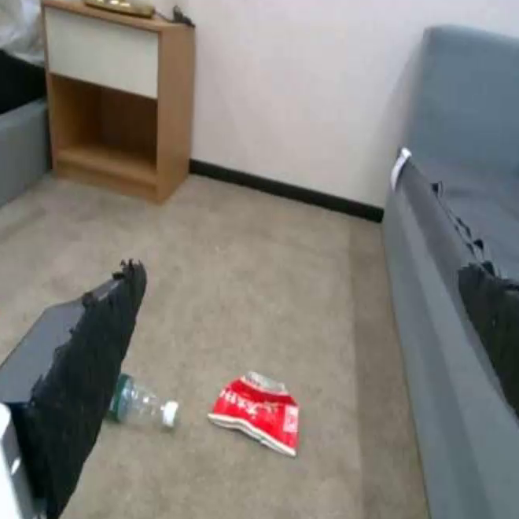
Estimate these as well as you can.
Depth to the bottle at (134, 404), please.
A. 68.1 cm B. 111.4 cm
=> A.
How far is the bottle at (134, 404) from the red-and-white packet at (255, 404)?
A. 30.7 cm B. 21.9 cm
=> B.
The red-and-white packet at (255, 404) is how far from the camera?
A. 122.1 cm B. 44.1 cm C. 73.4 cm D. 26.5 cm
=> C.
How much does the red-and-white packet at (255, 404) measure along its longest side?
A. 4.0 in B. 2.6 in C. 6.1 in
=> C.
